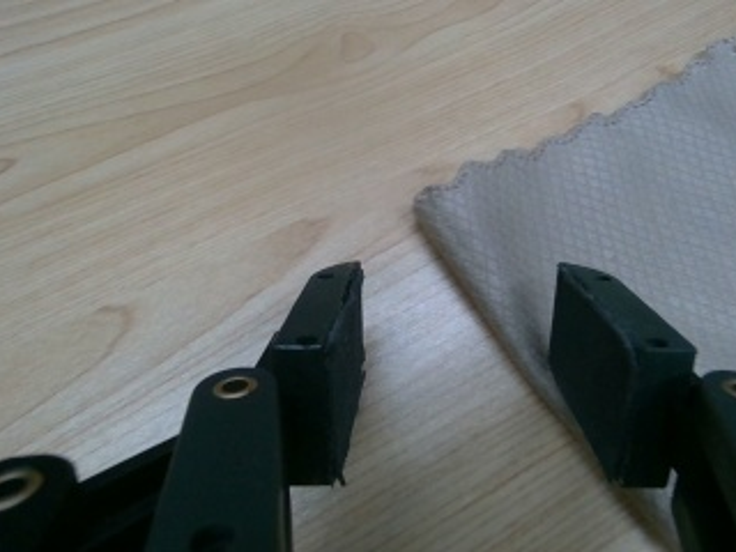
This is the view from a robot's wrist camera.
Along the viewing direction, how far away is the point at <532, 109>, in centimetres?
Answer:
Roughly 14.3 centimetres.
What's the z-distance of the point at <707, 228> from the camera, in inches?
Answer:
It's about 4.7 inches away.
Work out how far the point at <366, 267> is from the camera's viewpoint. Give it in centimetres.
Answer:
The point at <366, 267> sits about 12.2 centimetres away.
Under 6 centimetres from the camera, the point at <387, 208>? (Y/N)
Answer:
N
